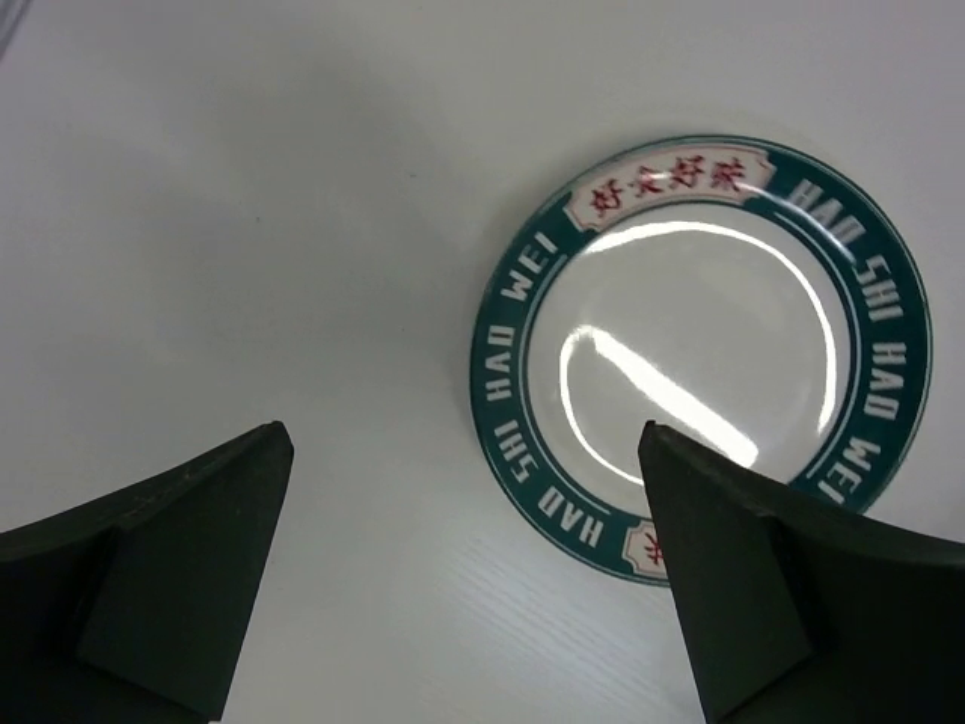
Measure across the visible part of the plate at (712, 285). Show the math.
True span ≈ 18.0 cm
Edges: (476, 429), (915, 268)
Span in the image = √((915 − 476)² + (429 − 268)²) = 468 px
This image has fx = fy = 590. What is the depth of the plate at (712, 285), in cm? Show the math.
Depth = focal length × true span / span in the image = 590 × 18.0 / 468 = 22.7 cm
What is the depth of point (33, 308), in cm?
24.8
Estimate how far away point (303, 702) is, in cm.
27.6
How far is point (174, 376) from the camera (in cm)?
25.1
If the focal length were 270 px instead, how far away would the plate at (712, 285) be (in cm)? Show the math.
Depth = focal length × true span / span in the image = 270 × 18.0 / 468 = 10.4 cm
